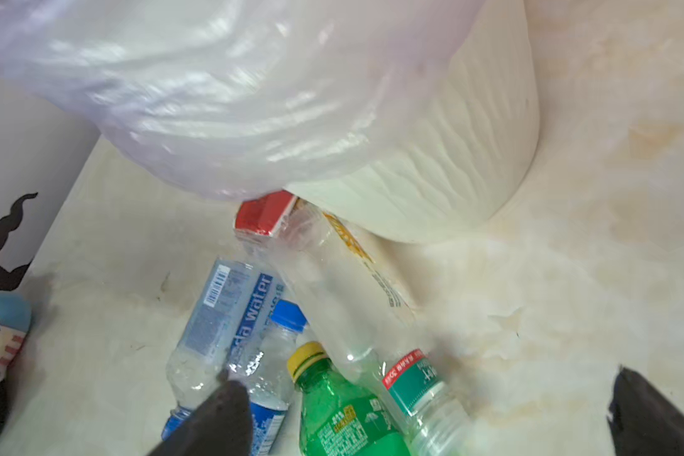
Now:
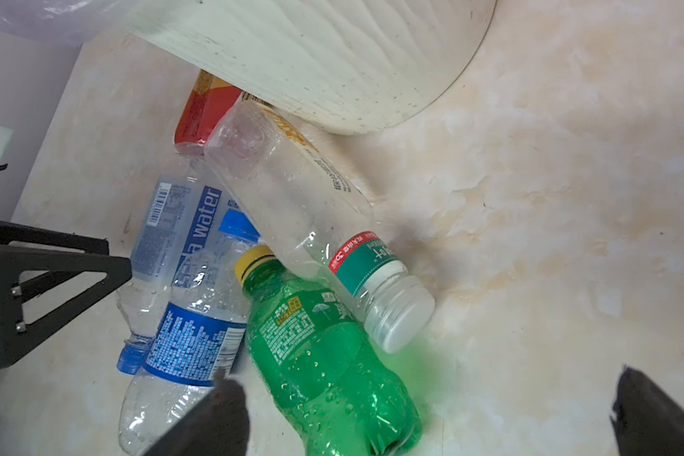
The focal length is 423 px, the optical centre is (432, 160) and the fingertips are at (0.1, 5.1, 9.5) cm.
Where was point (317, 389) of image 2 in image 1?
out of view
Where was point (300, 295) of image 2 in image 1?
[353, 403]
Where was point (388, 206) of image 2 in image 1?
[428, 318]
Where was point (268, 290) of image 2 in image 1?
[316, 387]
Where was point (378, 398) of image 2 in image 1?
out of view
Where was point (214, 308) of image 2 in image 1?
[263, 396]
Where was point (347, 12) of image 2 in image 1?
[433, 183]
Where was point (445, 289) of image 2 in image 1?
[478, 408]
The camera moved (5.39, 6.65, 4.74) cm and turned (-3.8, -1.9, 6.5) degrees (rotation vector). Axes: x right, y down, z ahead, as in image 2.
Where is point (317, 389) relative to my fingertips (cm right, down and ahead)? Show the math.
Same point in image 1: out of view, so can't triangulate
Depth ≈ 23.2 cm
Right of the camera ≈ -6.3 cm
Down from the camera ≈ 11.7 cm
From the fingertips = (right, down, depth) − fingertips = (-6.3, 11.7, 23.2) − (0.1, 5.1, 9.5) = (-6.4, 6.6, 13.7) cm
Would closing now pinch that exact spot? no
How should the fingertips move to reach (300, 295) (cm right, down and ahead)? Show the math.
Same point in image 1: (353, 403)
Lens distortion: small
Corrected for the turn = (353, 403) rotated by (3.8, 1.9, -6.5) degrees = (395, 372)
Parallax in x = 395 − 300 = 95 px
Pixels from centre = 395 − 432 = -37 px
Depth = (focal length × move right − pixels from centre × move ahead) ÷ parallax = (423 × 5.39 − (-37) × 4.74) ÷ 95 = (2279.97 − (-175.38)) ÷ 95 = 2455.35 ÷ 95 = 25.8 cm
Right of the camera ≈ -8.1 cm
Down from the camera ≈ 7.7 cm
From the fingertips = (right, down, depth) − fingertips = (-8.1, 7.7, 25.8) − (0.1, 5.1, 9.5) = (-8.2, 2.6, 16.3) cm
Would closing now pinch that exact spot? no
